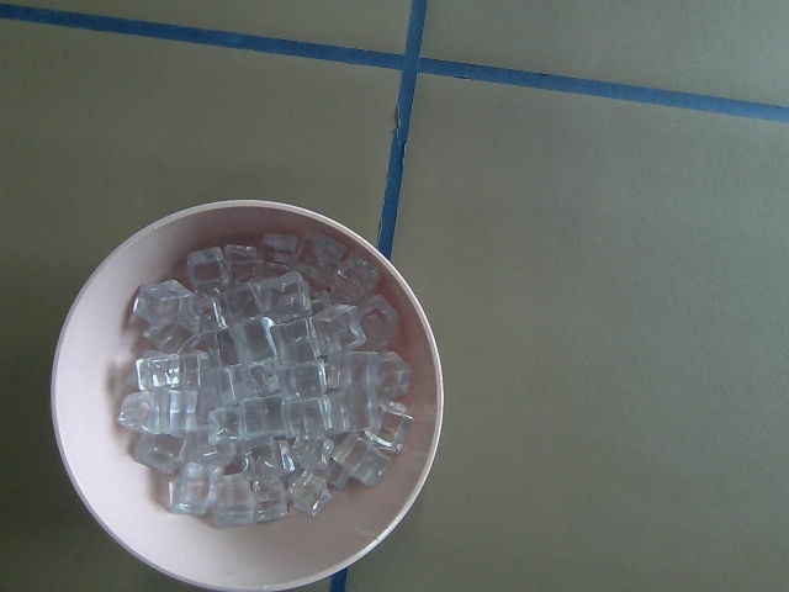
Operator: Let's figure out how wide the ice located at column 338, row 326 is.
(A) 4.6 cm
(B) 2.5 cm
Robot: B
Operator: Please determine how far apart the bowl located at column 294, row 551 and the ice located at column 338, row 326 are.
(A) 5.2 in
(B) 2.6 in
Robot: A
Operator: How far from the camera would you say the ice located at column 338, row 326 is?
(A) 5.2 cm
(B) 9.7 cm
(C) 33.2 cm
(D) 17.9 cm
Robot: C
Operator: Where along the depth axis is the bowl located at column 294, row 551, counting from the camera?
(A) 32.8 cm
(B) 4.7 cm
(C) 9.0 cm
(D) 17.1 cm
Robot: A
